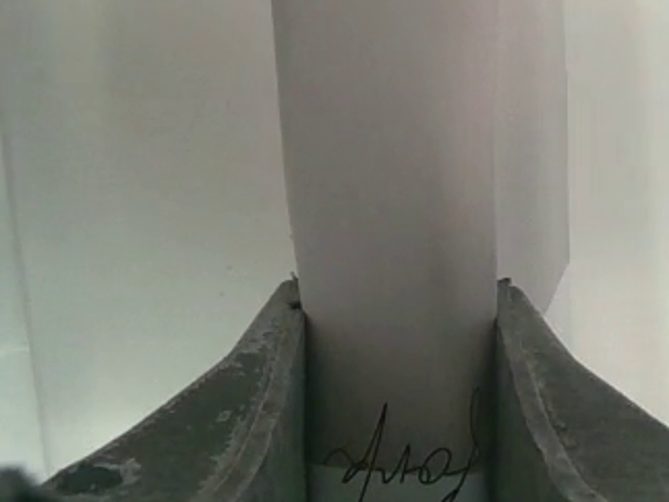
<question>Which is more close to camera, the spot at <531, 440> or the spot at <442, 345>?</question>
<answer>the spot at <531, 440></answer>
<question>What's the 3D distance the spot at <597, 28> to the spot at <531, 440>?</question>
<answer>37.5 cm</answer>
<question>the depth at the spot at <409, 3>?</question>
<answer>11.1 cm</answer>
